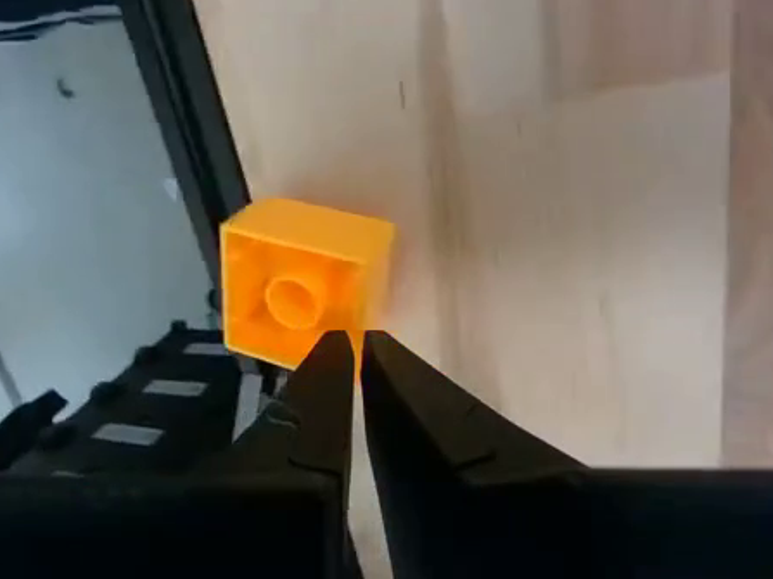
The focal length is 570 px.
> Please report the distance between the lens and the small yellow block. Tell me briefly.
The depth of the small yellow block is 11.8 cm.
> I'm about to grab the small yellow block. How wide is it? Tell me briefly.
Side to side, the width of the small yellow block is about 3.5 cm.
